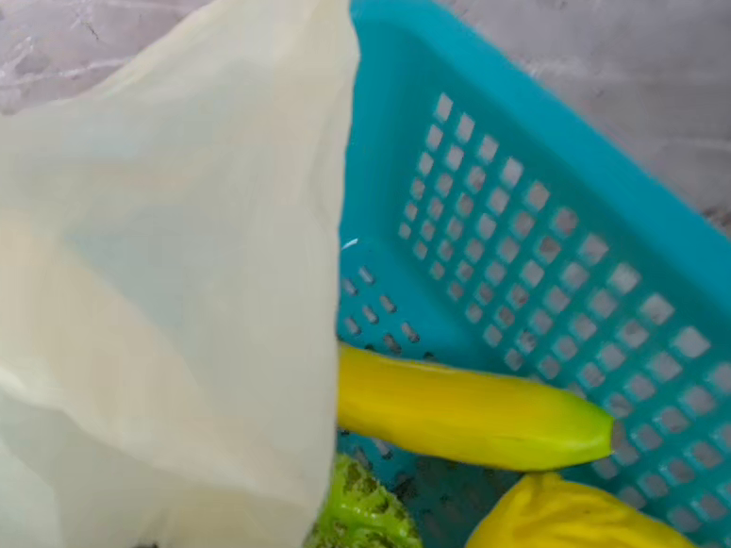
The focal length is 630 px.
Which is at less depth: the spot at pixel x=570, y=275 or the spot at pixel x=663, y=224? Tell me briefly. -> The spot at pixel x=663, y=224, it seems.
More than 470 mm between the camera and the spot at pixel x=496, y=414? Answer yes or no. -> No.
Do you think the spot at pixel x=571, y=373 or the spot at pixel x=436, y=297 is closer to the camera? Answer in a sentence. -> The spot at pixel x=571, y=373 is the nearer one.
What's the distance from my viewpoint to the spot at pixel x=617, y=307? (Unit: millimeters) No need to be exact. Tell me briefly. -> 212 mm from the camera.
